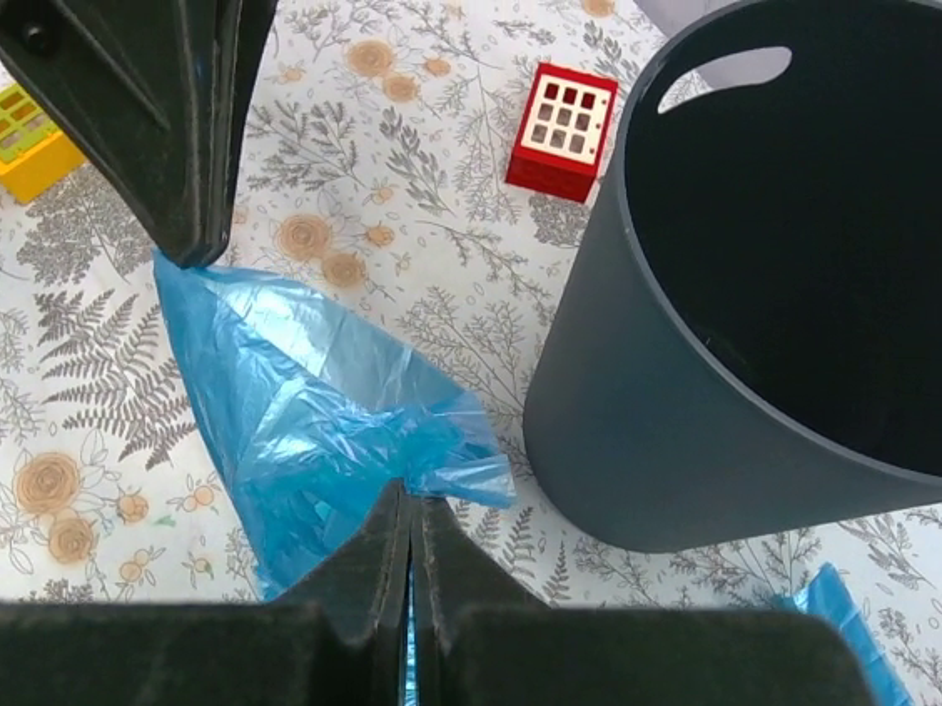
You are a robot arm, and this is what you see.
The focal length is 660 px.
Would the left arm have the shorter reach to the small blue trash bag at 824,600, if arms stood at the photo's left and right edges? No.
Placing a thin print of this photo face down on a lightbox and looking down through the paper, which side would the small blue trash bag at 824,600 appear on: left or right? Left.
